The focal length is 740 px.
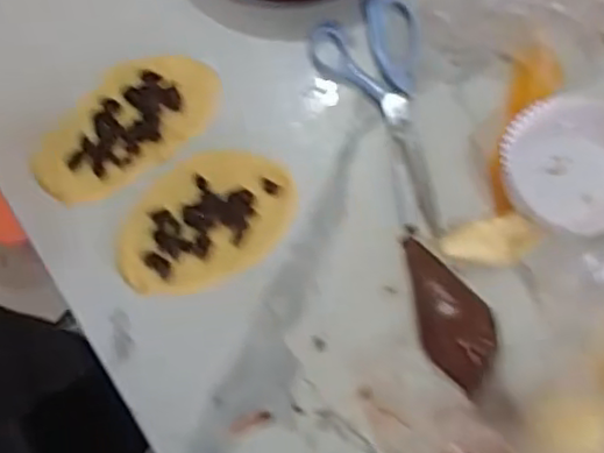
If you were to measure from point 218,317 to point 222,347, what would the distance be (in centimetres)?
2.2

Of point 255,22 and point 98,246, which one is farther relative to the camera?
point 255,22

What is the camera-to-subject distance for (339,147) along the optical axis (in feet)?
1.883

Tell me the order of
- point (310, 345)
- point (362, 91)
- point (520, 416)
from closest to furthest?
point (520, 416), point (310, 345), point (362, 91)

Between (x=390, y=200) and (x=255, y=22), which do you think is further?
(x=255, y=22)

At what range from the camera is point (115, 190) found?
564 mm

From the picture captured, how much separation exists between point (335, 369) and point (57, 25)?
356mm

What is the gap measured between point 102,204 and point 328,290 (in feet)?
0.590

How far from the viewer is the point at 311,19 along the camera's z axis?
1.989 feet

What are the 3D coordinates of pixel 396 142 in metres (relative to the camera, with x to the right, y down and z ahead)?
(0.072, -0.062, 0.566)

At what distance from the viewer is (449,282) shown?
0.530 meters

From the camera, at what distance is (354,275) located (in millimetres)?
543

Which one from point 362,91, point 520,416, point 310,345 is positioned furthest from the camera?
point 362,91

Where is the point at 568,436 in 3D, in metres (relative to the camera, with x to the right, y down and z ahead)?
(0.169, 0.133, 0.455)

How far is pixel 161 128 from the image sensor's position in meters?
0.576

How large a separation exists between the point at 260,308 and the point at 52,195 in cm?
17.8

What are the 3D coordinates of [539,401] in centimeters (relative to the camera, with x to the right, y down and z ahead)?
(15.6, 11.5, 47.4)

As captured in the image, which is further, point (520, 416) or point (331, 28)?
point (331, 28)

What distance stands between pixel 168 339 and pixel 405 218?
0.194 meters

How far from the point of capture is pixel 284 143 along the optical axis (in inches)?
22.72

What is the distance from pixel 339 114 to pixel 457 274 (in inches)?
6.07

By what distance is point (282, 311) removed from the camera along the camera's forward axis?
0.537 m

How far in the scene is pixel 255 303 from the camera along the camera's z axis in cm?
53.8
